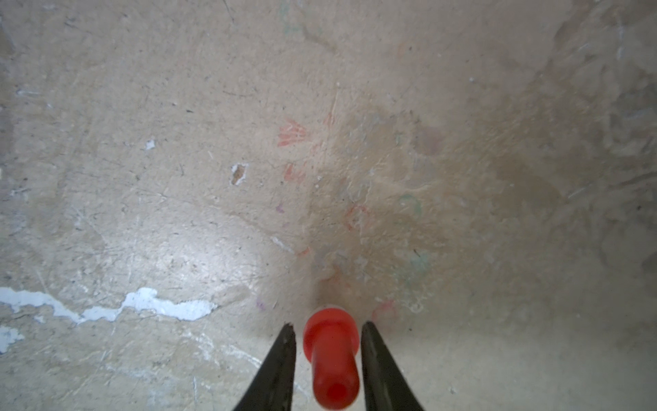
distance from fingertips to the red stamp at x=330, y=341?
0.2 centimeters
